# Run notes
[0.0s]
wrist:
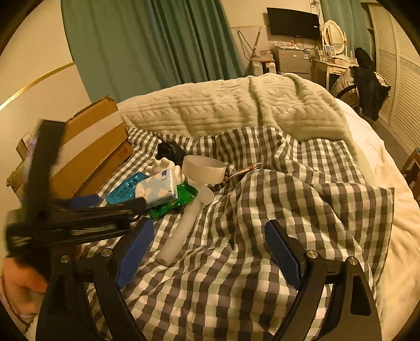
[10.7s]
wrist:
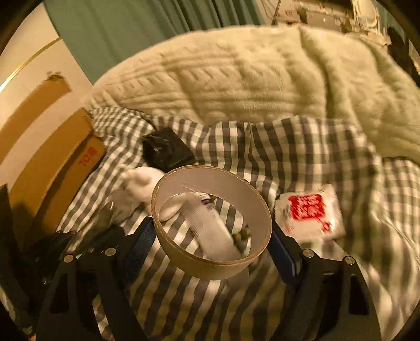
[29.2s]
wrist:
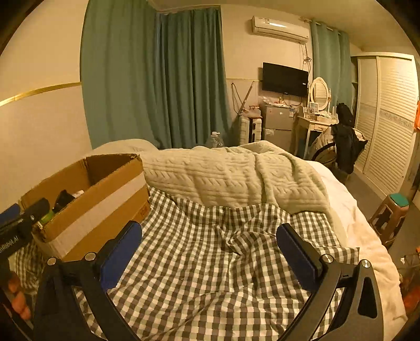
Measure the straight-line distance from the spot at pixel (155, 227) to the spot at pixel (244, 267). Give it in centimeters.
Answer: 22.2
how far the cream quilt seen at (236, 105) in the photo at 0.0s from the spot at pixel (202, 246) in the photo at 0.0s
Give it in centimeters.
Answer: 29.9
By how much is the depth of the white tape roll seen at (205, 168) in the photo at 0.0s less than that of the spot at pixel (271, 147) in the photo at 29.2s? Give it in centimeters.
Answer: 41.6
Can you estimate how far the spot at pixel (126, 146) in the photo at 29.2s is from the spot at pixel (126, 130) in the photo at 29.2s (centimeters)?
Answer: 67.1
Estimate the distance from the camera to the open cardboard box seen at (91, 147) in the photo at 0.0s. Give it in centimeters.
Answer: 23.8
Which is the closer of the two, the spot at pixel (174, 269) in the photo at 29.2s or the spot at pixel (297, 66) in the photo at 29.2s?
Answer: spot at pixel (174, 269) in the photo at 29.2s
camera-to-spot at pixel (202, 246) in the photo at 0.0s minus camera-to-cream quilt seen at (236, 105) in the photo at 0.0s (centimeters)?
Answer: -14.1
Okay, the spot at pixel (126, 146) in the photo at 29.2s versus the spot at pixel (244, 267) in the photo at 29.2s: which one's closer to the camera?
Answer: spot at pixel (244, 267) in the photo at 29.2s
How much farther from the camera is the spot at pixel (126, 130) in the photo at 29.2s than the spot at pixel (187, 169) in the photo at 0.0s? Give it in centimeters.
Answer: 103.7
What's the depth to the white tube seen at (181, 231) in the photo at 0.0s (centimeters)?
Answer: 21.4
